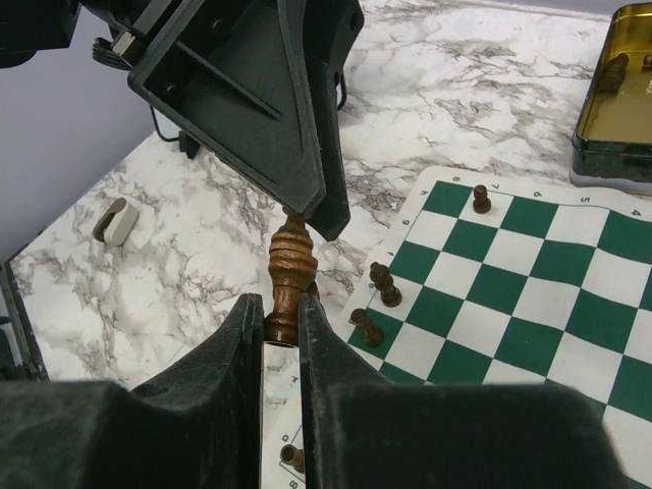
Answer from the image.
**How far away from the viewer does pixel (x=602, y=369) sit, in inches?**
12.1 in

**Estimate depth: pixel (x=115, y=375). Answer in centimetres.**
46.0 cm

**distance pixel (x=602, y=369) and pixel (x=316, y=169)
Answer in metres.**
0.269 m

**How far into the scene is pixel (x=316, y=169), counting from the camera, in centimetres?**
15.1 cm

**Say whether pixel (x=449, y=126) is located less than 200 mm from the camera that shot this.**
nope

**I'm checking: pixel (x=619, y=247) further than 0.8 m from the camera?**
nope

